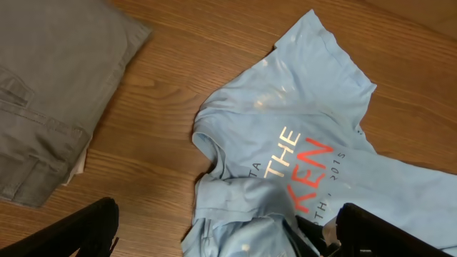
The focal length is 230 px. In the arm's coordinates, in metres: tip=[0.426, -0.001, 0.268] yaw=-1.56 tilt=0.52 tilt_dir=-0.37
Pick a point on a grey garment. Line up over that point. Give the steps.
Grey garment: at (72, 40)
Going straight down, the gripper lands at: (192, 154)
Error right in the picture ≈ -0.143 m
Error up in the picture ≈ 0.139 m
Picture right, in the arm's axes = (cos(yaw), sin(yaw)) = (cos(-1.56), sin(-1.56)) = (0.011, -1.000)
Picture up, in the arm's axes = (-sin(yaw), cos(yaw)) = (1.000, 0.011)
Move = error right * picture right + error up * picture up = -0.143 * (0.011, -1.000) + 0.139 * (1.000, 0.011) = (0.137, 0.145) m
Goal = tip + move = (0.426, -0.001) + (0.137, 0.145) = (0.563, 0.144) m
Distance to move = sqrt(0.137^2 + 0.145^2) = 0.199 m
Already lined up (within 0.02 m)? 0.199 >= 0.02, so no
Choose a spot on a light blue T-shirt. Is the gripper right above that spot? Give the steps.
Light blue T-shirt: at (280, 135)
Going straight down, the gripper lands at: (192, 154)
Error right in the picture ≈ 0.143 m
Error up in the picture ≈ 0.029 m
Picture right, in the arm's axes = (cos(yaw), sin(yaw)) = (cos(-1.56), sin(-1.56)) = (0.011, -1.000)
Picture up, in the arm's axes = (-sin(yaw), cos(yaw)) = (1.000, 0.011)
Move = error right * picture right + error up * picture up = 0.143 * (0.011, -1.000) + 0.029 * (1.000, 0.011) = (0.031, -0.143) m
Goal = tip + move = (0.426, -0.001) + (0.031, -0.143) = (0.457, -0.144) m
Distance to move = sqrt(0.031^2 + (-0.143)^2) = 0.146 m
Lined up (within 0.02 m)? 0.146 >= 0.02, so no
